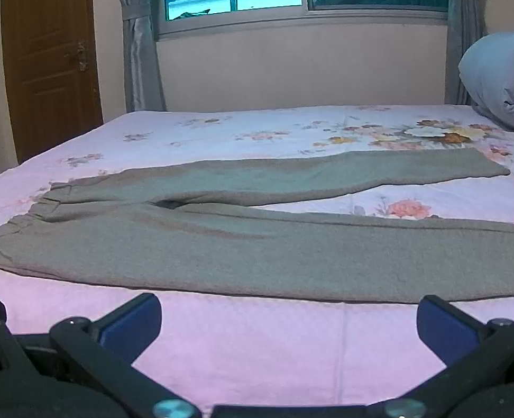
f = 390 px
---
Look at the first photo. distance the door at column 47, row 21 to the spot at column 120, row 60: 0.65 metres
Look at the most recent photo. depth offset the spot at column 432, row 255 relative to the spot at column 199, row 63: -1.62 metres
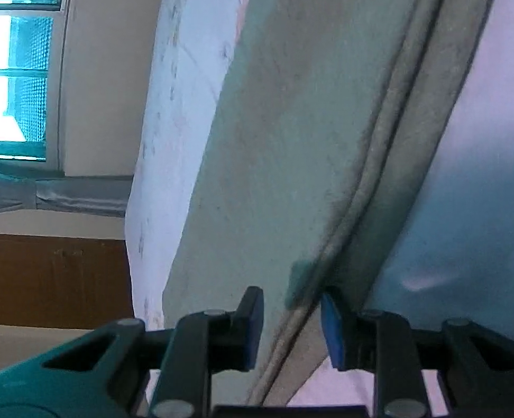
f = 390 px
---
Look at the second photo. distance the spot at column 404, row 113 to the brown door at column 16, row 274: 2.62 metres
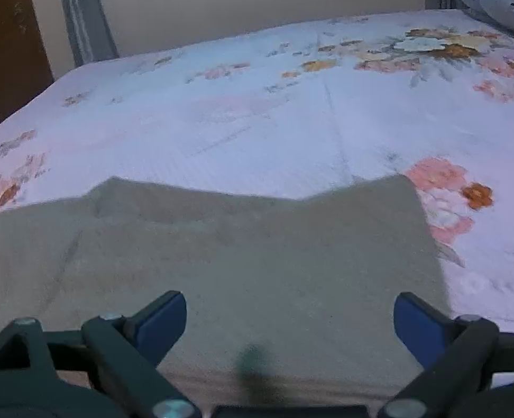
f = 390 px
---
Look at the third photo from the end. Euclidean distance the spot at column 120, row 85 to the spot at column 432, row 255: 2.11 metres
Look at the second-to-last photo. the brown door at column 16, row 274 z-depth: 2.15 metres
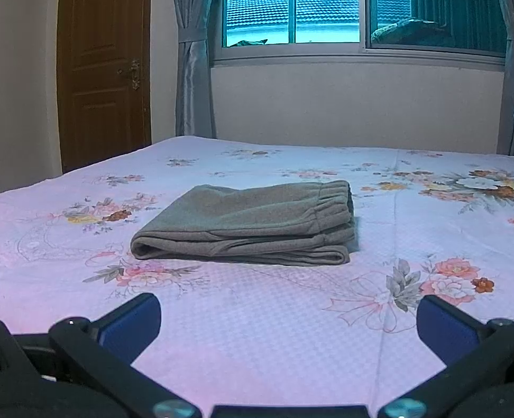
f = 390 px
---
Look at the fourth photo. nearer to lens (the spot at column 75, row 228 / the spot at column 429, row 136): the spot at column 75, row 228
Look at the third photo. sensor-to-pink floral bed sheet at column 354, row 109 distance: 0.51 metres
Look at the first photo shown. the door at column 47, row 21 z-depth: 2.04 metres
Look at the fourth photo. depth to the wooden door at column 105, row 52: 2.25 metres
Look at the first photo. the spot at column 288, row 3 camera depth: 1.91 metres
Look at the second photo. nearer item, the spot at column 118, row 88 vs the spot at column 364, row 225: the spot at column 364, row 225
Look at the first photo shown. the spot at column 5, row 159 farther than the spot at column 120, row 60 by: 0.38 metres
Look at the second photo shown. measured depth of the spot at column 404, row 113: 0.11 metres
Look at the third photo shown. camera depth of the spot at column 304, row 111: 0.53 metres
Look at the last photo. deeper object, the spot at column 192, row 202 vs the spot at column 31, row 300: the spot at column 192, row 202
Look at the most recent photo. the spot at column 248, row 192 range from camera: 0.67 metres
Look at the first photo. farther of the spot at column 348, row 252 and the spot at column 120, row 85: the spot at column 120, row 85
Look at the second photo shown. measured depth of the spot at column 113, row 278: 2.38 metres
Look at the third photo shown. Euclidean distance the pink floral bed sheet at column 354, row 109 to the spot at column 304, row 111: 0.07 metres
